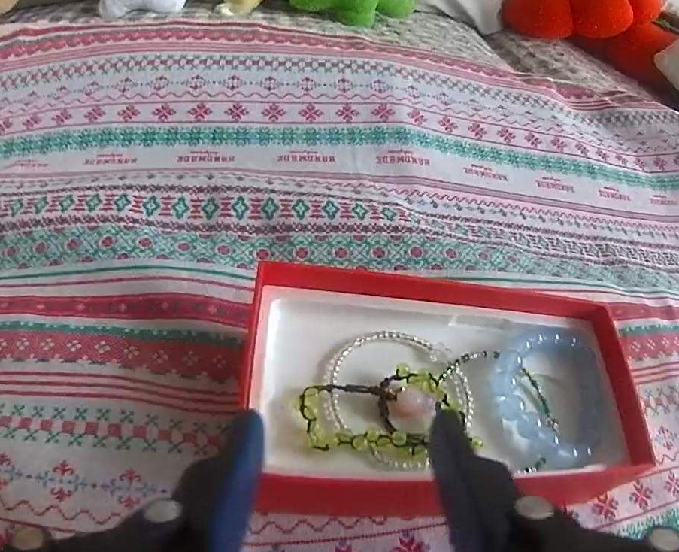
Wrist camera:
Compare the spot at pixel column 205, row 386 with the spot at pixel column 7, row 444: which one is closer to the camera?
The spot at pixel column 7, row 444
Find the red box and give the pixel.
column 362, row 495
